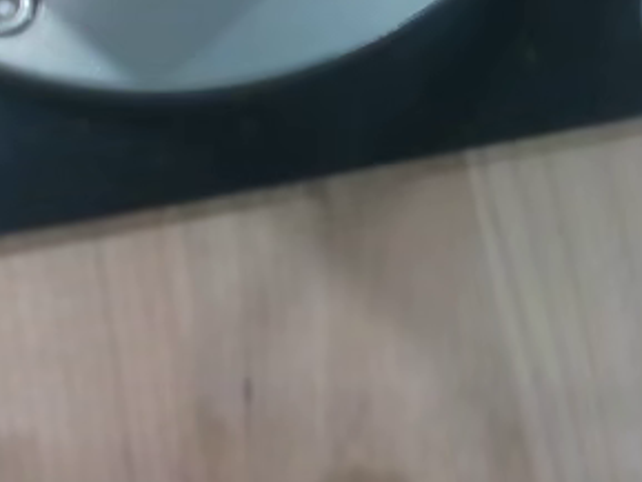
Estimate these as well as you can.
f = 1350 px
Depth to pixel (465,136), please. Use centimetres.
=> Roughly 18.3 cm
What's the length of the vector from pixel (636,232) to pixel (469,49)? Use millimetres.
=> Roughly 40 mm
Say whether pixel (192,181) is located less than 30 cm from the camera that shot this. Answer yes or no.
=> Yes
